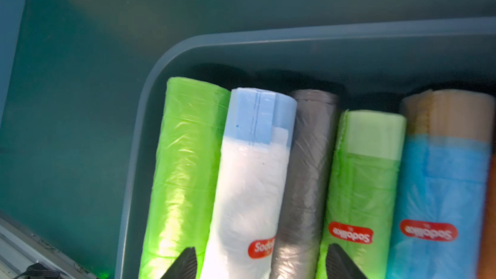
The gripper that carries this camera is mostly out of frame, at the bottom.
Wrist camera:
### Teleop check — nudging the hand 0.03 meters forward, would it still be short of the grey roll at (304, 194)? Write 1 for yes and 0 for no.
1

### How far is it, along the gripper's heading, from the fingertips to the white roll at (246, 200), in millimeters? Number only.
27

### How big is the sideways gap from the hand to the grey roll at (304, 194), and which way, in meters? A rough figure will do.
right: 0.03

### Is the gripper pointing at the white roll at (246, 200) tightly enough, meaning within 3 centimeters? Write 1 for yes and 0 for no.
1

